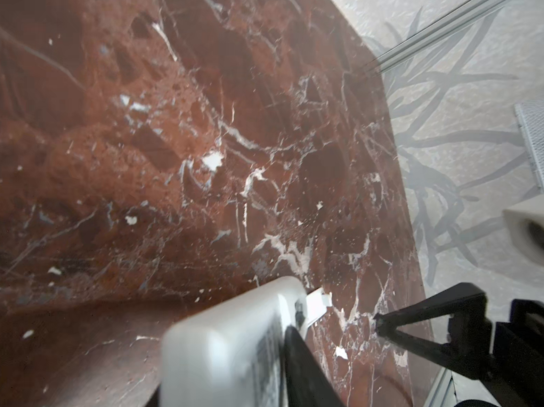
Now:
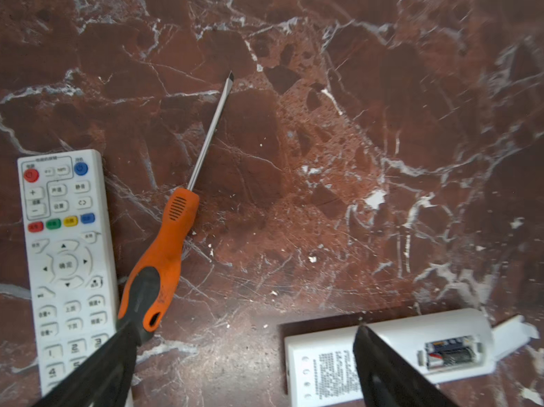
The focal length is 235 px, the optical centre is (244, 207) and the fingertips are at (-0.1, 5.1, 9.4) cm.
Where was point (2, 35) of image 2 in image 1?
out of view
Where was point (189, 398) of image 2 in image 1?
out of view
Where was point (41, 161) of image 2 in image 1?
out of view
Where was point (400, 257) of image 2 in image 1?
[239, 226]
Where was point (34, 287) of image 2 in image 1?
out of view
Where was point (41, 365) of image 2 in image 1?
out of view
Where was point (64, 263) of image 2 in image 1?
out of view
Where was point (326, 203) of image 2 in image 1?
[155, 150]
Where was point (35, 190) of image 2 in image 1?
out of view
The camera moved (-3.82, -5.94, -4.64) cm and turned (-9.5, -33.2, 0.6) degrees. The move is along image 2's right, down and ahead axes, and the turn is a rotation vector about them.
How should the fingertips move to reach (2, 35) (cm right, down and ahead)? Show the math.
Same point in image 1: out of view, so can't triangulate
Depth ≈ 17.2 cm
Right of the camera ≈ -17.8 cm
Down from the camera ≈ -11.8 cm
Offset = (right, down, depth) - fingertips = (-17.8, -11.8, 17.2) - (-0.1, 5.1, 9.4) = (-17.7, -16.9, 7.8) cm
Would closing now pinch that exact spot? no
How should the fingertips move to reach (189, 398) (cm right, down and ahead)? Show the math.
Same point in image 1: out of view, so can't triangulate
Depth ≈ 18.1 cm
Right of the camera ≈ -4.3 cm
Down from the camera ≈ 13.9 cm
Offset = (right, down, depth) - fingertips = (-4.3, 13.9, 18.1) - (-0.1, 5.1, 9.4) = (-4.2, 8.8, 8.7) cm
Would closing now pinch that exact spot? no
